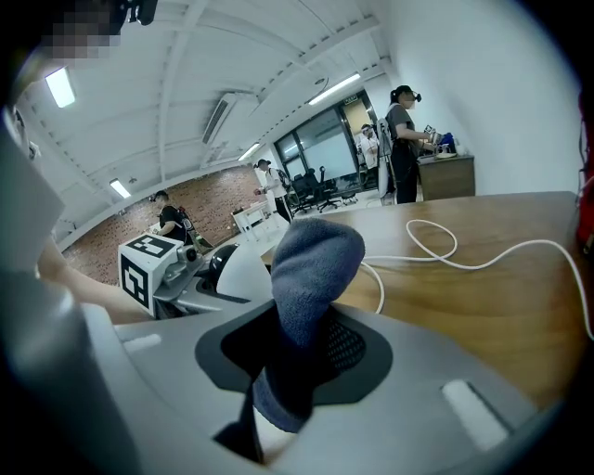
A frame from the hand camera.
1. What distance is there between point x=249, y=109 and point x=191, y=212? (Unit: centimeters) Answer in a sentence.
A string stretched from point x=249, y=109 to point x=191, y=212 would measure 349.8 centimeters.
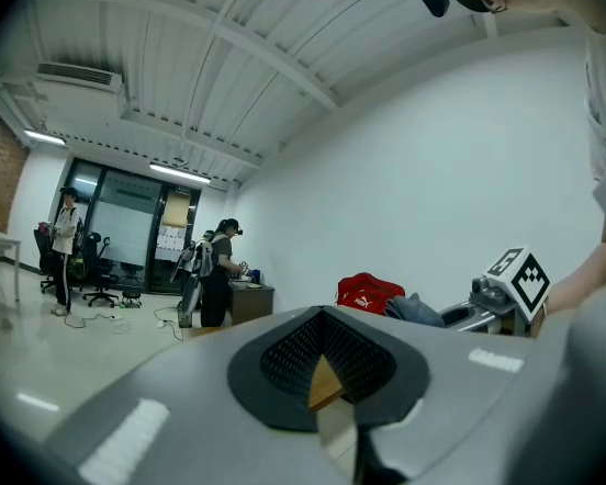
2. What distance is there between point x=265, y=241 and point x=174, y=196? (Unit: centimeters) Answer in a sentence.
A string stretched from point x=265, y=241 to point x=174, y=196 would measure 312.8 centimeters.
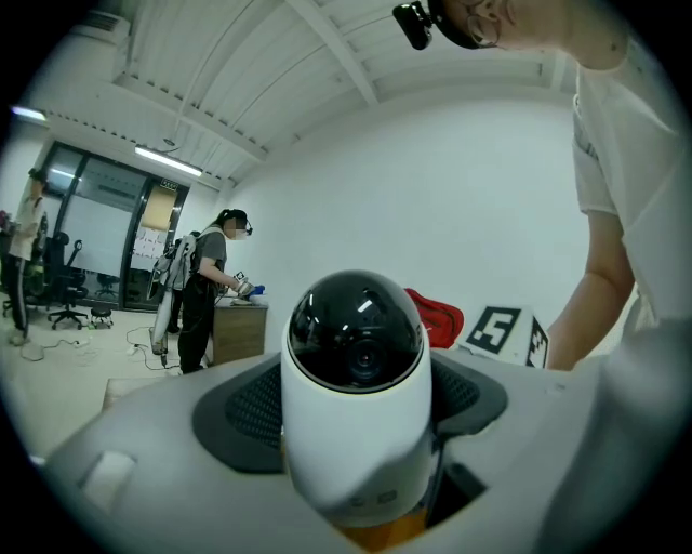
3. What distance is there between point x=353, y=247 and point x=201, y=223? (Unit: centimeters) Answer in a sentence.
A string stretched from point x=353, y=247 to point x=201, y=223 would measure 348.4 centimeters.
